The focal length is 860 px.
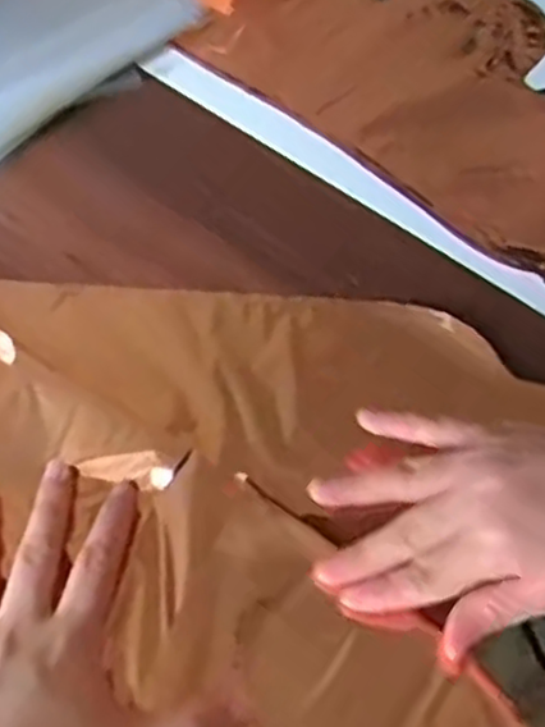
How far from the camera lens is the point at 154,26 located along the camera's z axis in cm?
57.4

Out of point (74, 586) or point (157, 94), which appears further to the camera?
point (157, 94)

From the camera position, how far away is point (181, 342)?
46.0cm

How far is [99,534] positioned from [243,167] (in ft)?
0.796

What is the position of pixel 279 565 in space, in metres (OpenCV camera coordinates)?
(0.004, 0.086, 0.404)

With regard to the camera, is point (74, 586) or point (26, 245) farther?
point (26, 245)

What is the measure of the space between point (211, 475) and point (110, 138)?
237 mm

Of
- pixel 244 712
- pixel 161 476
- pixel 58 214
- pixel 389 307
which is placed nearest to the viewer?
pixel 244 712

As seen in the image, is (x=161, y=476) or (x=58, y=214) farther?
(x=58, y=214)

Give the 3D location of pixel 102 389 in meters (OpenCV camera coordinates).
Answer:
(-0.084, 0.011, 0.445)

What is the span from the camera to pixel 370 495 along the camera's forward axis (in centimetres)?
39.2

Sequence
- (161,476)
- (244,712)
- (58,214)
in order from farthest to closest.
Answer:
(58,214), (161,476), (244,712)

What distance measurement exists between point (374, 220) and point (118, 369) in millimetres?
174

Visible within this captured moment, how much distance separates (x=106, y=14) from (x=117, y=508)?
0.356 m

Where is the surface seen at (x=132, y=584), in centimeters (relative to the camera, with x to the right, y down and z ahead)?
(-6.0, 9.3, 40.4)

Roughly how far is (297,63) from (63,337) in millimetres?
265

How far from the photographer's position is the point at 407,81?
1.846 ft

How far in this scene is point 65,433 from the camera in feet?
1.430

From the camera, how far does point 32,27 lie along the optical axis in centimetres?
58.0

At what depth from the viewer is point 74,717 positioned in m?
0.350

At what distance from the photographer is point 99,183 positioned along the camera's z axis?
0.523 meters

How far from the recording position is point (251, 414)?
1.451 ft
